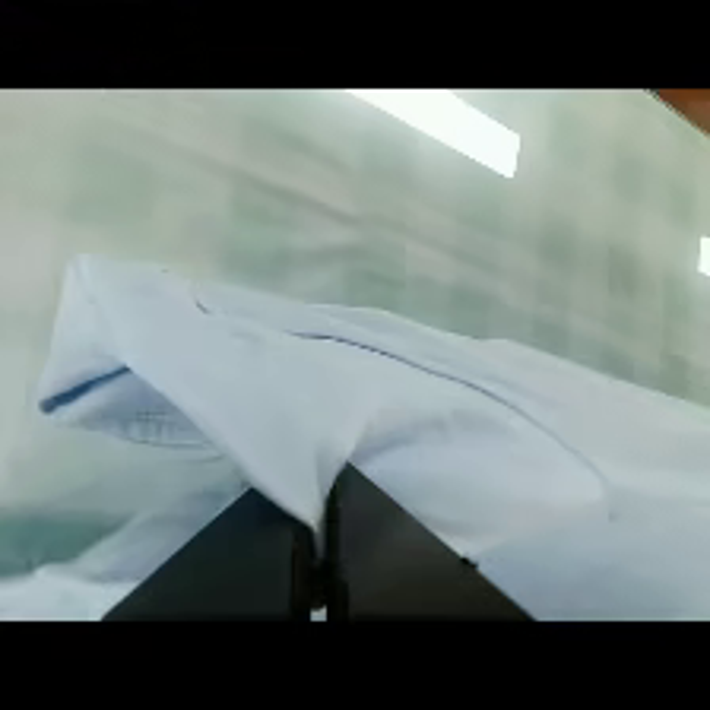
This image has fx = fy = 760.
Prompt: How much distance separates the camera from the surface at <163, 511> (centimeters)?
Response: 34.8 centimeters.

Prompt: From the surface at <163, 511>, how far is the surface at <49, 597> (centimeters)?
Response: 6.0 centimeters.

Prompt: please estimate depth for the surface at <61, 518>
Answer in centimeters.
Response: 32.1 centimeters.

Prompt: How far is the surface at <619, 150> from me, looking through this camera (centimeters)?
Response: 58.8 centimeters.

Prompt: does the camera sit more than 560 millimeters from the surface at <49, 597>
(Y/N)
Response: N.

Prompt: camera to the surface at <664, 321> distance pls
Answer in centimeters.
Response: 60.3 centimeters.

